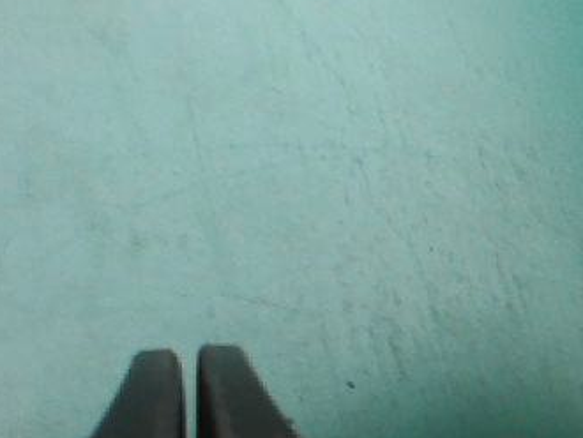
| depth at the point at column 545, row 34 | 477 millimetres |
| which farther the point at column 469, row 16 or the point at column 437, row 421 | The point at column 469, row 16 |
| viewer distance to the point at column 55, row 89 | 305 millimetres |
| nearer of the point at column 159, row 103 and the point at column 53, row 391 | The point at column 53, row 391 |
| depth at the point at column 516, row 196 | 411 millimetres |
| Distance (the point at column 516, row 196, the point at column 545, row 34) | 114 millimetres |
